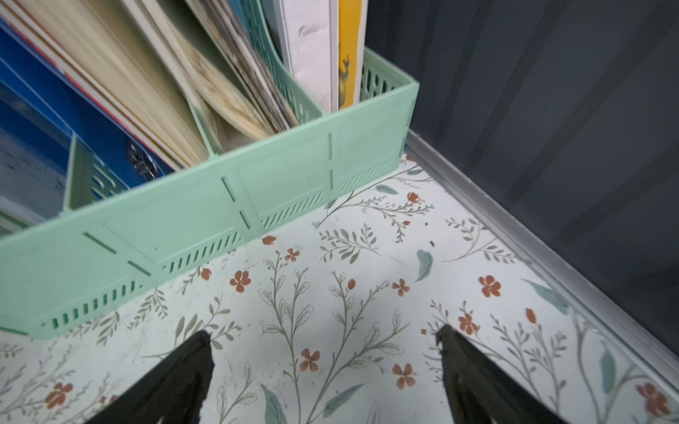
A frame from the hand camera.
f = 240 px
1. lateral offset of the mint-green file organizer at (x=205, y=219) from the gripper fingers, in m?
The off-center distance of the mint-green file organizer at (x=205, y=219) from the gripper centerline is 0.096 m to the left.
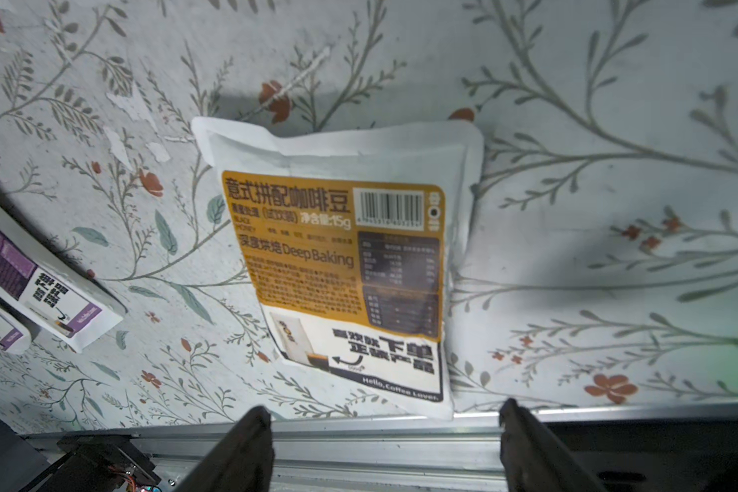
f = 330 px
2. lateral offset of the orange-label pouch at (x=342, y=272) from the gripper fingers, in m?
The off-center distance of the orange-label pouch at (x=342, y=272) from the gripper centerline is 0.020 m to the left.
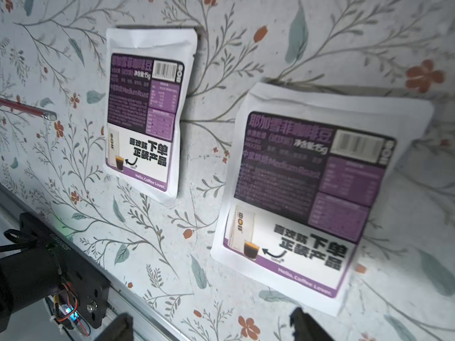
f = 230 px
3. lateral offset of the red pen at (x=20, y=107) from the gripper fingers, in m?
The off-center distance of the red pen at (x=20, y=107) from the gripper centerline is 0.260 m to the left.
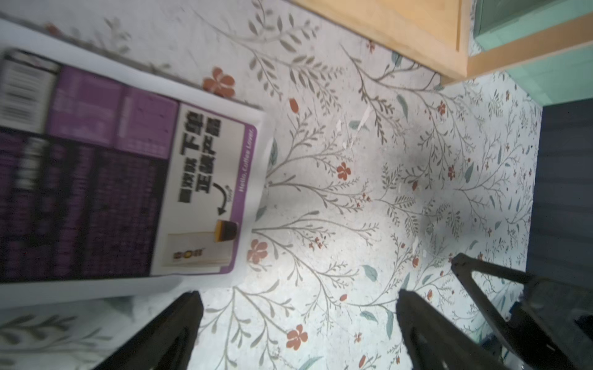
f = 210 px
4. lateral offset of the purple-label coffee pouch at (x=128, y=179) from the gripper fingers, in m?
The off-center distance of the purple-label coffee pouch at (x=128, y=179) from the gripper centerline is 0.073 m to the left.
